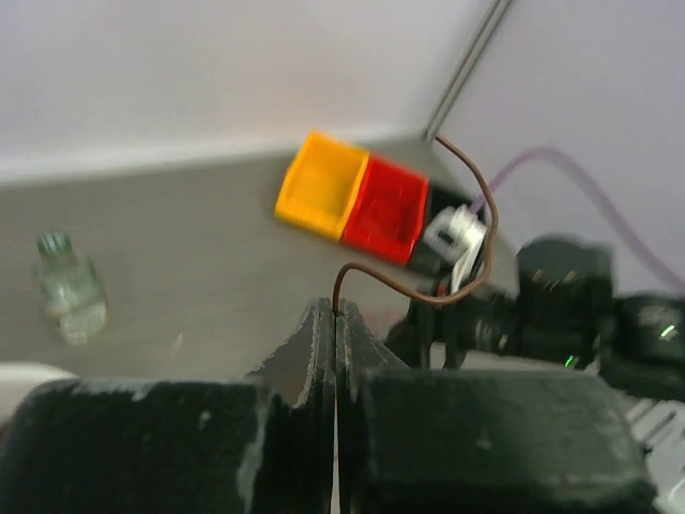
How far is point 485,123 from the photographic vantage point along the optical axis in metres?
0.92

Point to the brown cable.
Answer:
(477, 283)

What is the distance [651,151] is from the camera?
2.191 feet

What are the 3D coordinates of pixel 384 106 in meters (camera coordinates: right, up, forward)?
(0.091, 0.336, 0.922)

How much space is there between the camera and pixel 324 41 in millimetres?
718

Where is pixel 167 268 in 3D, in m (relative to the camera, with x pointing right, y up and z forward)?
(-0.258, -0.013, 0.614)

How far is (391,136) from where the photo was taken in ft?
3.31

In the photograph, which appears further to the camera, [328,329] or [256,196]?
[256,196]

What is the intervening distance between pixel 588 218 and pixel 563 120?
7.43 inches

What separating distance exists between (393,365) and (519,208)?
893 millimetres

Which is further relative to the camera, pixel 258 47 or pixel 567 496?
pixel 258 47

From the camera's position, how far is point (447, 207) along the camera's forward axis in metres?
0.81

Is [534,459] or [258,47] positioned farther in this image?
[258,47]

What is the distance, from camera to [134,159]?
0.72 meters

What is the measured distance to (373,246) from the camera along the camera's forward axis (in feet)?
2.33

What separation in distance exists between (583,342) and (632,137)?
52.1 centimetres

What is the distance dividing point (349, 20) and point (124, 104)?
39.0 cm

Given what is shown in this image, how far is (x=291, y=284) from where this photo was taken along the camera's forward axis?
2.173 feet
